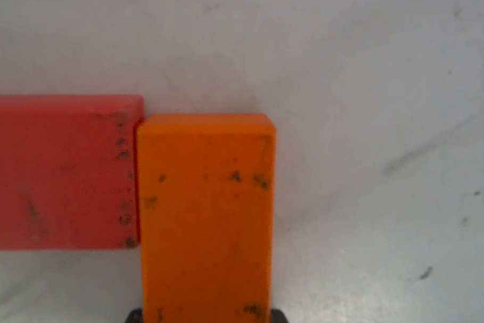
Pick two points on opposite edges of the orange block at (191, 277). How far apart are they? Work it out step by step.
Actual size ≈ 2.7 cm
Endpoints: (142, 277), (271, 277)
Size in pixels = 271 − 142 = 129 px
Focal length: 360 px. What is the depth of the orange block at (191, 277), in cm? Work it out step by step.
Depth = focal length × actual size / size in pixels = 360 × 2.7 / 129 = 7.5 cm
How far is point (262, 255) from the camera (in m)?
0.07
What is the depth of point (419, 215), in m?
0.09
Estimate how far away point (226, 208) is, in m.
0.07
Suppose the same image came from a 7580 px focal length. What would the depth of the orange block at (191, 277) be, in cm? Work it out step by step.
Depth = focal length × actual size / size in pixels = 7580 × 2.7 / 129 = 158.7 cm
